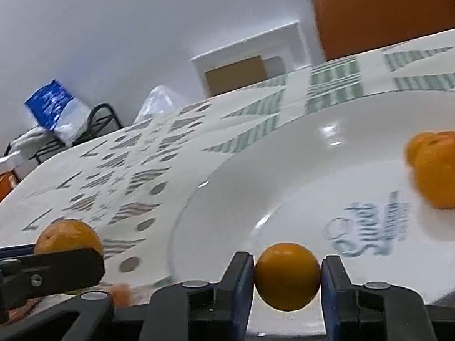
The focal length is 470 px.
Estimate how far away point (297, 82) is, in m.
0.52
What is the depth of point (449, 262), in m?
0.21
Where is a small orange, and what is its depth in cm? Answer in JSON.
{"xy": [287, 277], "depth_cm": 12.5}
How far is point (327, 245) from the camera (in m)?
0.26
